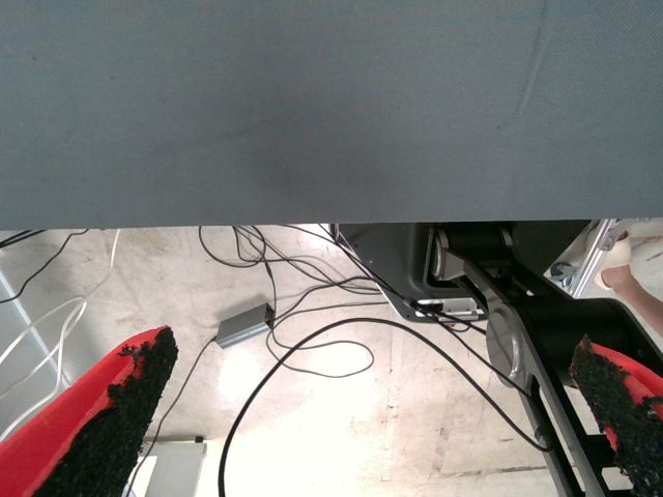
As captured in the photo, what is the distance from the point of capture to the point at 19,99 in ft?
0.700

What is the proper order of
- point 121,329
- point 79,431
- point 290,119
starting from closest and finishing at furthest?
1. point 79,431
2. point 290,119
3. point 121,329

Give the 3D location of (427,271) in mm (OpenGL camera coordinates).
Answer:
(209, -42, -953)

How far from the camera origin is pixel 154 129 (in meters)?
0.226

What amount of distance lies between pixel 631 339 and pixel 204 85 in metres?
0.587

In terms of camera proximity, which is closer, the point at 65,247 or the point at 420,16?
the point at 420,16

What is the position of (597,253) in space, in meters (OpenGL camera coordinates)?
(0.796, 0.002, -1.233)

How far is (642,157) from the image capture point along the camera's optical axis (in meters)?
0.254

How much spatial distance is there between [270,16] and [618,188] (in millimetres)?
241

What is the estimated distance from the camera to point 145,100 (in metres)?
0.218

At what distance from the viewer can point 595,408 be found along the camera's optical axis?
0.292ft

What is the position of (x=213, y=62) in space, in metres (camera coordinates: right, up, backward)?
(-0.065, 0.100, -0.210)

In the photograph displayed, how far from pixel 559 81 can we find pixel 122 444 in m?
0.259

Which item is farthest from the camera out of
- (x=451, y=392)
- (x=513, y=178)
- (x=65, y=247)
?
(x=451, y=392)

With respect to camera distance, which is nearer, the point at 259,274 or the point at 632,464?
the point at 632,464

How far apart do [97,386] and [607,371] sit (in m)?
0.103

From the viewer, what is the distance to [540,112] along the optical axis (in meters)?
0.234

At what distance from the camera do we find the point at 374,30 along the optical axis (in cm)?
20.6

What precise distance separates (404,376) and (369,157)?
1.529 m

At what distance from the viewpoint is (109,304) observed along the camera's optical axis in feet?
4.389

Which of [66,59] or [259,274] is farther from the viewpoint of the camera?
[259,274]

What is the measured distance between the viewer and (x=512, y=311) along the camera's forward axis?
0.576 meters

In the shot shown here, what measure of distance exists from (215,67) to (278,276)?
112.9 centimetres
